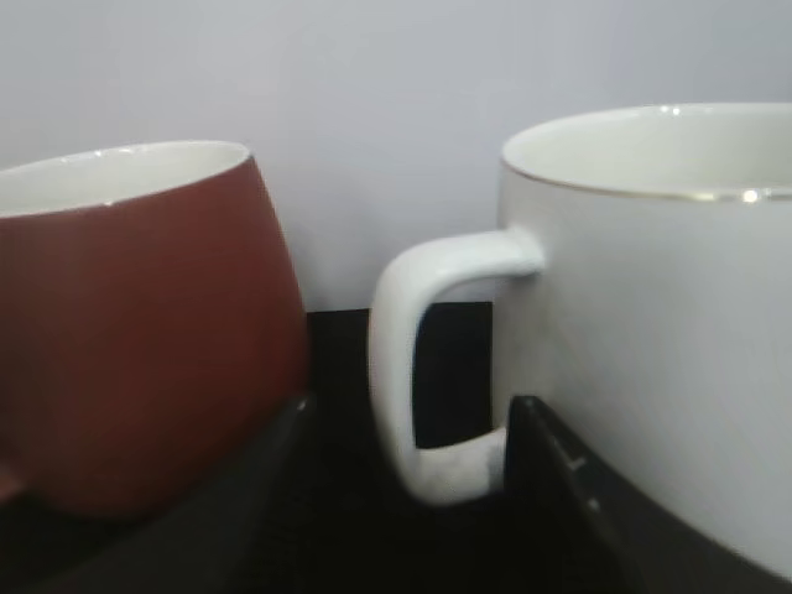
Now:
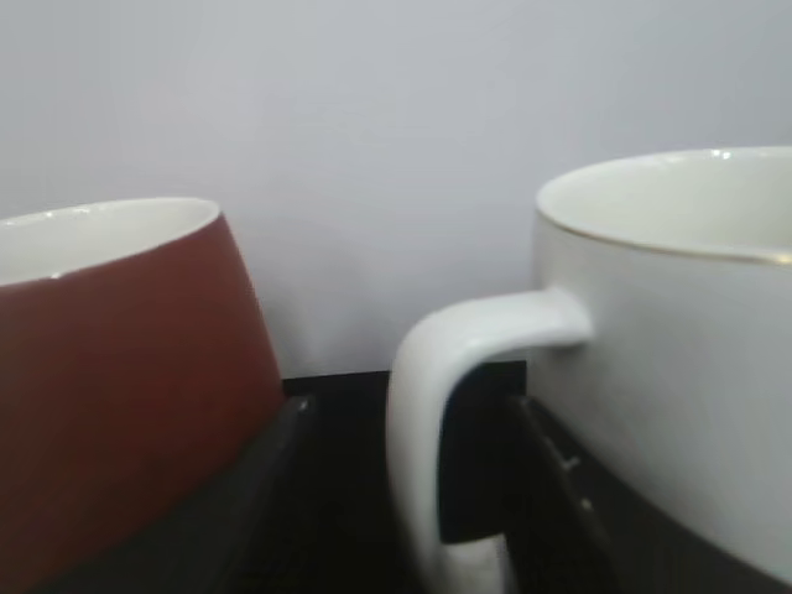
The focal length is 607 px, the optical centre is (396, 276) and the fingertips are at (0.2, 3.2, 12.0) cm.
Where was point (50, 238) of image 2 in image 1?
[100, 173]
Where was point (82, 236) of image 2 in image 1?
[128, 172]
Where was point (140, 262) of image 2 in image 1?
[180, 196]
